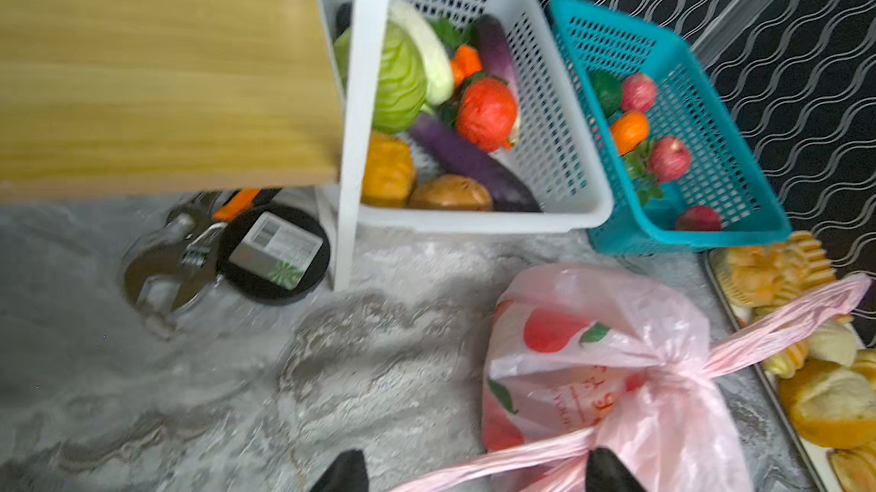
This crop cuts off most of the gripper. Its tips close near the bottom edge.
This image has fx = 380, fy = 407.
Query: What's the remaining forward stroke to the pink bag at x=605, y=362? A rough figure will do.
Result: 13 cm.
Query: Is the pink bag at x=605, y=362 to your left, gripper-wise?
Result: Nope.
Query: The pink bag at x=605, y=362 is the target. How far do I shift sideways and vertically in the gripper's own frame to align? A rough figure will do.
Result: 9 cm right and 9 cm down.
